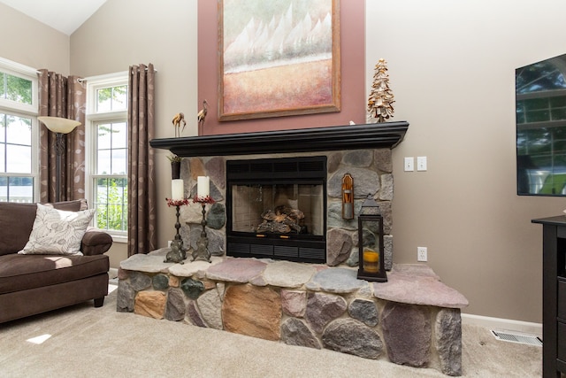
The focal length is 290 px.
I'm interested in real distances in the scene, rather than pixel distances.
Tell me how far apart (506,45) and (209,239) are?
285 centimetres

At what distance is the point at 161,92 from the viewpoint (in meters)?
3.21

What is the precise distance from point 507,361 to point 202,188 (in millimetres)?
2375

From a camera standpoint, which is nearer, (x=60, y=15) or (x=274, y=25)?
(x=274, y=25)

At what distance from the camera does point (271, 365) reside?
1.66 m

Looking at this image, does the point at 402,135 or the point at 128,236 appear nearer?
the point at 402,135

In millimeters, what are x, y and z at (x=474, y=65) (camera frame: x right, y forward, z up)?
(1461, 2180, 938)

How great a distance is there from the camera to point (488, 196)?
2174mm

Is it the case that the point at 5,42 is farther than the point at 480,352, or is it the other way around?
the point at 5,42

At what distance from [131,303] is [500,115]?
3222 mm

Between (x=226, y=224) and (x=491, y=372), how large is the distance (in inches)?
83.0

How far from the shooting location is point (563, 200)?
1986 mm

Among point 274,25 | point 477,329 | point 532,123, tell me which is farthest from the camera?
point 274,25

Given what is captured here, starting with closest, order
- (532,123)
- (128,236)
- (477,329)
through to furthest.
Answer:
1. (532,123)
2. (477,329)
3. (128,236)

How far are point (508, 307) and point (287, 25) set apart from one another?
2.94 meters

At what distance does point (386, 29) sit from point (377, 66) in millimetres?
484

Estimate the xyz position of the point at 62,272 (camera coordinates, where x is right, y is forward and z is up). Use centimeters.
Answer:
(-171, 221, -64)

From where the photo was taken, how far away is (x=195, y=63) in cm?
304

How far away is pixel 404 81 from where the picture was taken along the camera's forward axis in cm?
235

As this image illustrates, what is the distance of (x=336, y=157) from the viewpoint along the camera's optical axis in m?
2.33

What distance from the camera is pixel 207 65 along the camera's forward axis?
9.59 ft

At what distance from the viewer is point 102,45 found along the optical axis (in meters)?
3.48

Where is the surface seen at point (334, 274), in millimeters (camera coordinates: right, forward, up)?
(374, 2064, -620)
